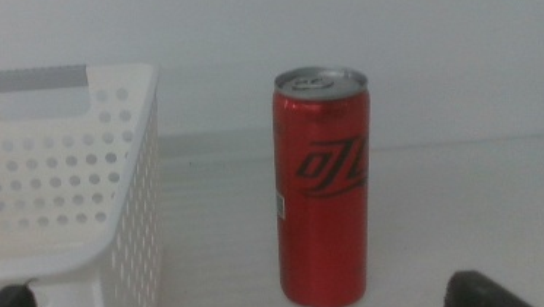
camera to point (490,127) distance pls In this image, the depth of point (490,127) is roughly 64.9 cm.
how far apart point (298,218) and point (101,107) From point (298,218) to point (101,107) it is 17.5 cm.
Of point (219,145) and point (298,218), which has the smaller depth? Of point (219,145) and point (298,218), the one in front from the camera's view is point (298,218).
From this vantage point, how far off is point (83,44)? The camera is separated from point (83,44) by 58.6 cm.
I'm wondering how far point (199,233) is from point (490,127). Going straight from point (490,127) to point (199,233) covers 30.7 cm.
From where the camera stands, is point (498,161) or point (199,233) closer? When point (498,161) and point (199,233) are compared by distance to the camera, the closer is point (199,233).
